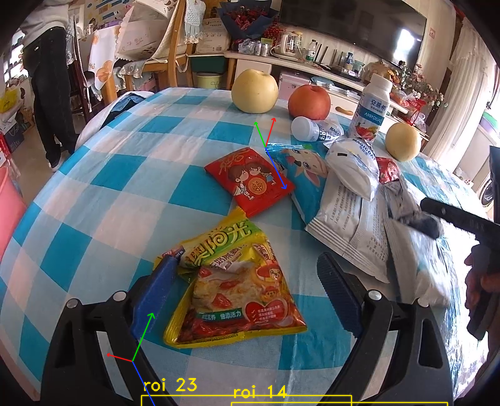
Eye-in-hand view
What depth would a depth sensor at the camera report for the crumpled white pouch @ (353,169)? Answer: roughly 129 mm
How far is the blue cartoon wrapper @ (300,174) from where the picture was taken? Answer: roughly 169 mm
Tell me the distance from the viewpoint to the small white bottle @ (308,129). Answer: roughly 240 mm
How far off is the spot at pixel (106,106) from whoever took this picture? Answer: roughly 947 mm
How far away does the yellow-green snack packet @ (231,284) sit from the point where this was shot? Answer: roughly 104 mm
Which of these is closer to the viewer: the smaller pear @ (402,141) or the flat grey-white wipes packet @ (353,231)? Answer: the flat grey-white wipes packet
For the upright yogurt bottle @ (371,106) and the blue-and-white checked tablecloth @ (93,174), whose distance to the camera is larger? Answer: the upright yogurt bottle
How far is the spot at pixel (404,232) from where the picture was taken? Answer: roughly 142 mm
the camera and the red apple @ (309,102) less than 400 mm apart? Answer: yes
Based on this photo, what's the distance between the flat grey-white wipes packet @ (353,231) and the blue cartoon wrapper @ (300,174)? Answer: roughly 70 mm
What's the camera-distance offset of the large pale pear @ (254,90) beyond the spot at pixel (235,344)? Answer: roughly 166 mm
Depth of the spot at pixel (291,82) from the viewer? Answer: roughly 1093 mm
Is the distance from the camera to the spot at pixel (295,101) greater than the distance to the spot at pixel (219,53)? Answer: no
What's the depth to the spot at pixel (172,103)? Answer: roughly 316 mm
